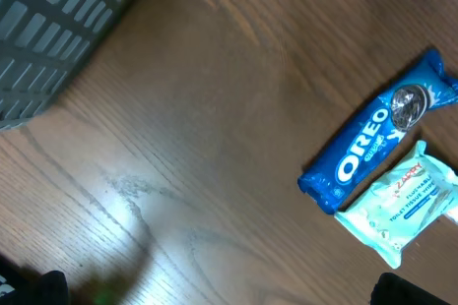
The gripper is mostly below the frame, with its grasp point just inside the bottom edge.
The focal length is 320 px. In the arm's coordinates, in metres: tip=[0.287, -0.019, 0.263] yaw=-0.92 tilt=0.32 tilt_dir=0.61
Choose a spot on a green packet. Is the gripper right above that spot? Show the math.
Green packet: pixel (420, 190)
Where the gripper would land: (214, 174)
Offset right in the picture ≈ 0.210 m
Offset up in the picture ≈ -0.009 m
Picture right, in the arm's axes = (cos(yaw), sin(yaw)) = (cos(-0.92), sin(-0.92)) = (0.606, -0.796)
Picture up, in the arm's axes = (-sin(yaw), cos(yaw)) = (0.796, 0.606)
Move = offset right · picture right + offset up · picture up = 0.210 · (0.606, -0.796) + (-0.009) · (0.796, 0.606) = (0.120, -0.173) m
Target = tip + move = (0.287, -0.019) + (0.120, -0.173) = (0.407, -0.192) m
Length of the move = √(0.120² + (-0.173)²) = 0.211 m
Lined up (within 0.02 m)? 0.211 ≥ 0.02, so no
